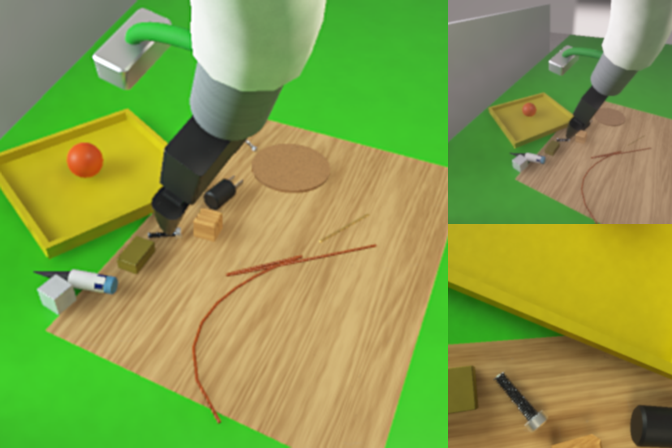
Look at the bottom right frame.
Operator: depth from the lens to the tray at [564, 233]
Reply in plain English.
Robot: Around 21.4 cm.
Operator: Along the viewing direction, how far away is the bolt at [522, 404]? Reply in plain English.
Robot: That's 19.1 cm.
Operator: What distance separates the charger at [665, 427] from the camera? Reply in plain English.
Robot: It's about 18.3 cm away.
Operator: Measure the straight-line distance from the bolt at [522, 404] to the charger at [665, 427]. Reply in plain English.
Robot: That's roughly 8.0 cm.
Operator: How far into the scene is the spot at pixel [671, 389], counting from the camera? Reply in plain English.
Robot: 21.2 cm or so.
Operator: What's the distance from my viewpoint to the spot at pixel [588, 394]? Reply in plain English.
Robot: Around 20.5 cm.
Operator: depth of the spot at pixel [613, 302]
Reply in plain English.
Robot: 21.2 cm, roughly.
